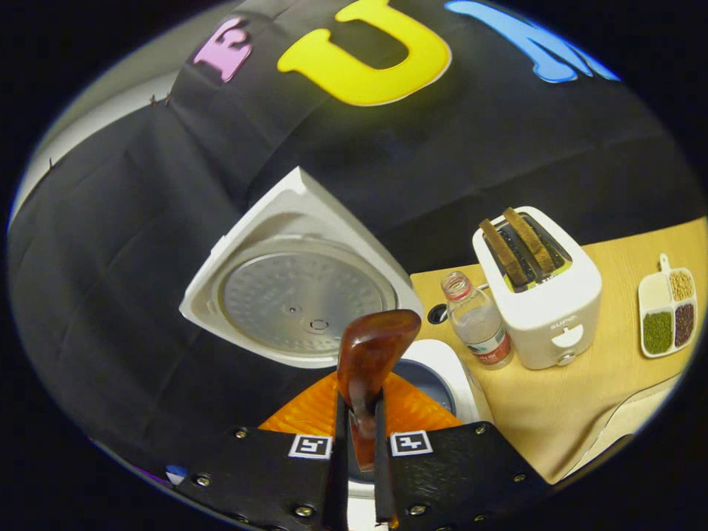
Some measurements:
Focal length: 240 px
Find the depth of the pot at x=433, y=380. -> 0.226m or so.
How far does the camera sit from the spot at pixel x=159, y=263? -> It's 0.531m away.
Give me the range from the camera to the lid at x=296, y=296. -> Approximately 0.209m.
